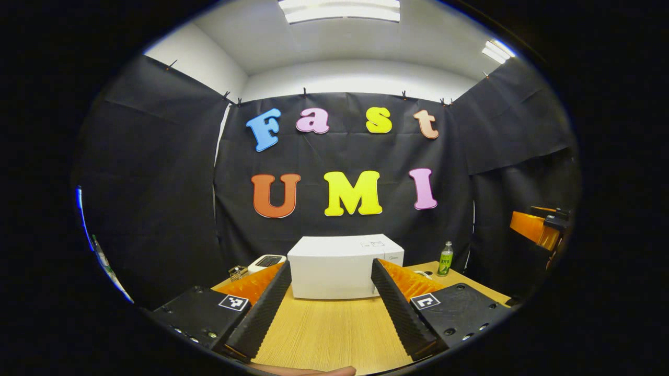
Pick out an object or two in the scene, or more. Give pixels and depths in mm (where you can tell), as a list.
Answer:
- table (329, 329)
- microwave (339, 266): 489 mm

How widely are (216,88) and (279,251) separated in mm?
1815

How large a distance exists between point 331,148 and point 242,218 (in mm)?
746

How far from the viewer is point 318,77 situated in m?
1.397

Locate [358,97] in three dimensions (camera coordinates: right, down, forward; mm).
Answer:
(198, -782, 1058)

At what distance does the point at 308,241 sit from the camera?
67.7 cm

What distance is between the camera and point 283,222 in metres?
0.935

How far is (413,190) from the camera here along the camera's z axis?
3.114 feet

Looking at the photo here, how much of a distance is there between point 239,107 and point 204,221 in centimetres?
99.8

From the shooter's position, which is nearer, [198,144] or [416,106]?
[198,144]

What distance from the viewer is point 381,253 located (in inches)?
19.39

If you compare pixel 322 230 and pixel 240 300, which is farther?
pixel 322 230

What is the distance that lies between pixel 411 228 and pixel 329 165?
2.221 ft

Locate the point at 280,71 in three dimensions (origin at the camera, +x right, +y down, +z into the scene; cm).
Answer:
(-63.6, -166.2, 147.6)

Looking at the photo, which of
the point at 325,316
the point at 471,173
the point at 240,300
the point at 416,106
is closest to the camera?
the point at 240,300

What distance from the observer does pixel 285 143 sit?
3.359 feet

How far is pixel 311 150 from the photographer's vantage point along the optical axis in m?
1.024

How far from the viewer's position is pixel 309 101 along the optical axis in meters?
1.076
